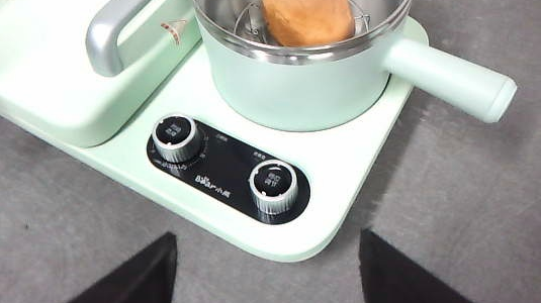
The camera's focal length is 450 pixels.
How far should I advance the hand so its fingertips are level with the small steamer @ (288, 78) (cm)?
19.0 cm
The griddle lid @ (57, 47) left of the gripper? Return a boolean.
True
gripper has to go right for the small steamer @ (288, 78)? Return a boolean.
True
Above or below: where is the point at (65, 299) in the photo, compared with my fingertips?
Below
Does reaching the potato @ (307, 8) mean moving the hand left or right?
Right
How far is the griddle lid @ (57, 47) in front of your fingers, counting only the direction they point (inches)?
10.6 in
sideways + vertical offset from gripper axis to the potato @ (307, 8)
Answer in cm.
2.8 cm right and 4.1 cm up
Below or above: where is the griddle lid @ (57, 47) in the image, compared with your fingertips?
Above
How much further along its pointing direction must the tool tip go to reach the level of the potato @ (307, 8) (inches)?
8.7 in
